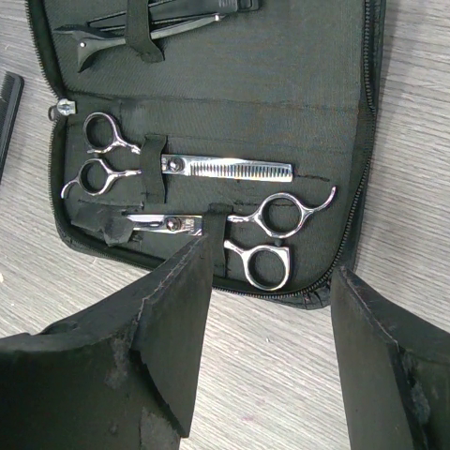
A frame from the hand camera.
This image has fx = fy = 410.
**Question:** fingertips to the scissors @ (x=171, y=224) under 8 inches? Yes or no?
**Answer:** Yes

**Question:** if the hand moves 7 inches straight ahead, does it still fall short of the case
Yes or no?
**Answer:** No

